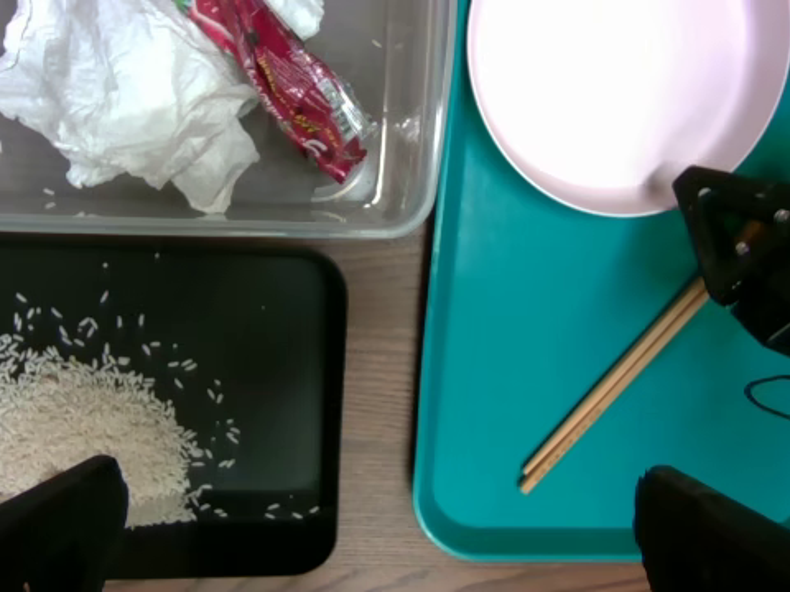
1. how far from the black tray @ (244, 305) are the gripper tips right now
9.1 inches
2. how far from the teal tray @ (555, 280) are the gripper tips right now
10.2 inches
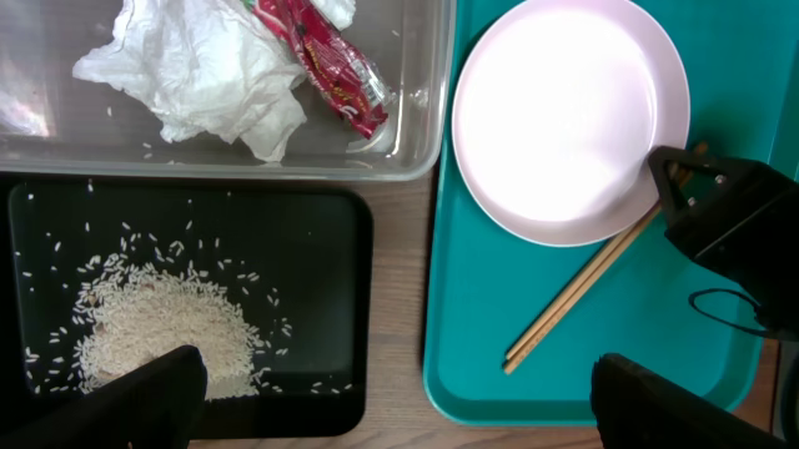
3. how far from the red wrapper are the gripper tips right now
8.6 inches
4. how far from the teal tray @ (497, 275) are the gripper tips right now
9.9 inches
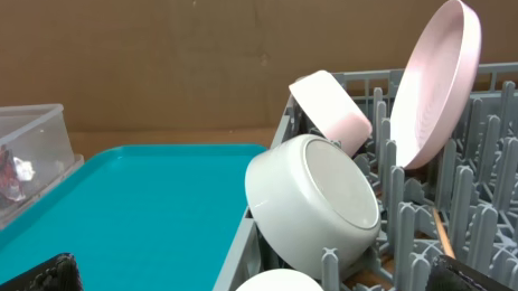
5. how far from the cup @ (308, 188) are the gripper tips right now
6.3 inches
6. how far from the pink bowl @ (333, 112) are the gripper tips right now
12.9 inches
